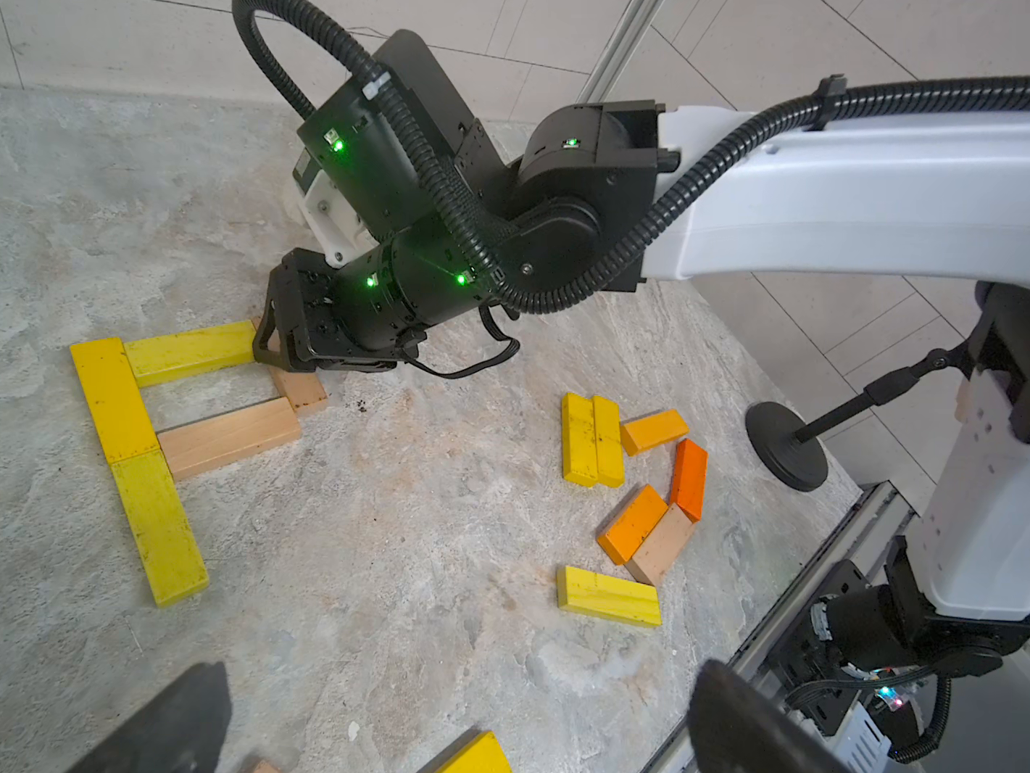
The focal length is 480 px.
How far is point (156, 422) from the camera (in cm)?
32.4
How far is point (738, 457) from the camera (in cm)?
56.0
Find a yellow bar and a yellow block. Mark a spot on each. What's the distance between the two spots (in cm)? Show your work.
Yellow bar: pixel (98, 357), depth ≈ 31.8 cm
Yellow block: pixel (176, 571), depth ≈ 27.9 cm
Gap in the image plane ≈ 14.0 cm
Depth gap = 31.8 - 27.9 = 3.9 cm
Total distance = √(gap in the image plane² + depth gap²) = √(14.0² + 3.9²) = 14.5 cm
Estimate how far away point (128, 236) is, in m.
0.379
